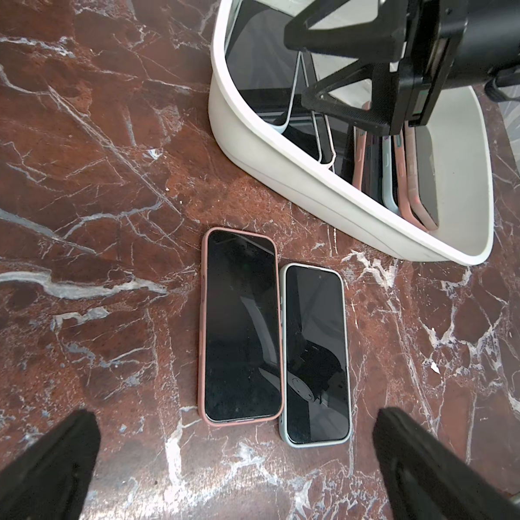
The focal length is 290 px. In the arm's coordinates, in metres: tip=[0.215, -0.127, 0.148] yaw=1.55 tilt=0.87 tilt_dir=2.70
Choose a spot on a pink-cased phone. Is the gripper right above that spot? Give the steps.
Pink-cased phone: at (203, 293)
Going straight down, the gripper lands at: (153, 386)
Error right in the image ≈ 0.034 m
Error up in the image ≈ 0.067 m
Image right, in the arm's axes = (cos(yaw), sin(yaw)) = (cos(1.55), sin(1.55)) = (0.021, 1.000)
Image up, in the arm's axes = (-sin(yaw), cos(yaw)) = (-1.000, 0.021)
Move = error right · image right + error up · image up = 0.034 · (0.021, 1.000) + 0.067 · (-1.000, 0.021) = (-0.066, 0.035) m
Goal = tip + move = (0.215, -0.127) + (-0.066, 0.035) = (0.149, -0.092) m
Distance to move = √((-0.066)² + 0.035²) = 0.075 m
Lined up (within 0.02 m)? 0.075 ≥ 0.02, so no
